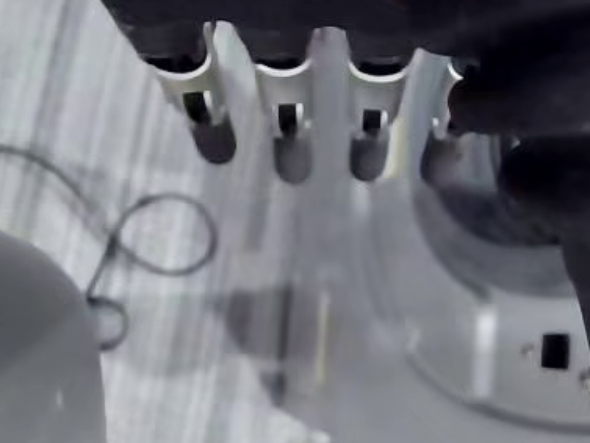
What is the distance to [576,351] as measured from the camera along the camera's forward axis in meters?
0.198

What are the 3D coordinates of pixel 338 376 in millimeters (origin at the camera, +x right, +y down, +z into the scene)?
(41, 144, 423)

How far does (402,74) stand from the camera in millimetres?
134

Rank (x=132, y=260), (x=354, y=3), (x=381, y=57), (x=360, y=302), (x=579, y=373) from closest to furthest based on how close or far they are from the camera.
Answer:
1. (x=354, y=3)
2. (x=381, y=57)
3. (x=579, y=373)
4. (x=360, y=302)
5. (x=132, y=260)

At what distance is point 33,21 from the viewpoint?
0.608 meters

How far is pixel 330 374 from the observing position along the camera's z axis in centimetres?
43.9

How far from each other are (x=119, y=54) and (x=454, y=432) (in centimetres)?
57.8

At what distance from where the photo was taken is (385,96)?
0.141 meters

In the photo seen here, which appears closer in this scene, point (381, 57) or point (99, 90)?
point (381, 57)

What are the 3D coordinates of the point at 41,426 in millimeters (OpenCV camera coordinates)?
(-109, 88, 199)

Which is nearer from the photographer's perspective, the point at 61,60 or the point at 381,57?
the point at 381,57

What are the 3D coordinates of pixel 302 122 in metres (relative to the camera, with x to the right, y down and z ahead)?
(0.003, -0.034, 0.173)

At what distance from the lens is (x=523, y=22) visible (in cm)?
5.6

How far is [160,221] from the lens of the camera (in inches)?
23.31

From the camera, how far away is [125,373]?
53.5 centimetres

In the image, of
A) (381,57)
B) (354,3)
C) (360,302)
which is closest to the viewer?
(354,3)

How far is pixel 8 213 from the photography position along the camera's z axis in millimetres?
546

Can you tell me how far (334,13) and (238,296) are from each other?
0.526 metres

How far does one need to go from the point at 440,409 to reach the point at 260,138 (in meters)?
0.463

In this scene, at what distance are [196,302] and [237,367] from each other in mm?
94

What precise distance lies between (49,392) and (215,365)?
1.223ft

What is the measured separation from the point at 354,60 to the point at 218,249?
0.493 metres

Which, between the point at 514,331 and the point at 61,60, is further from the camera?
the point at 61,60
